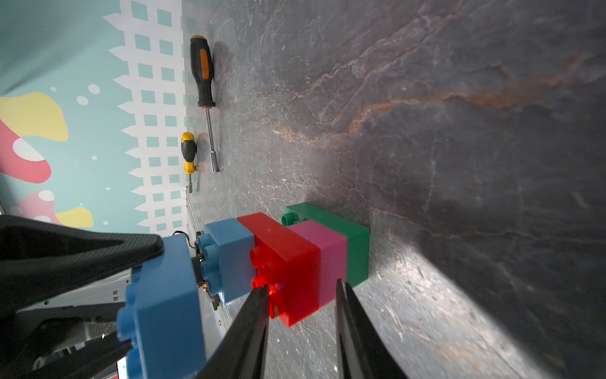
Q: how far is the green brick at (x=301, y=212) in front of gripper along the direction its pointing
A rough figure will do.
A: About 7cm along the axis.
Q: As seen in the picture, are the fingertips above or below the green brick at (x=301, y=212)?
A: In the picture, the fingertips are below the green brick at (x=301, y=212).
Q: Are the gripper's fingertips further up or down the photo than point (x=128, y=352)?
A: In the photo, the gripper's fingertips appear further up.
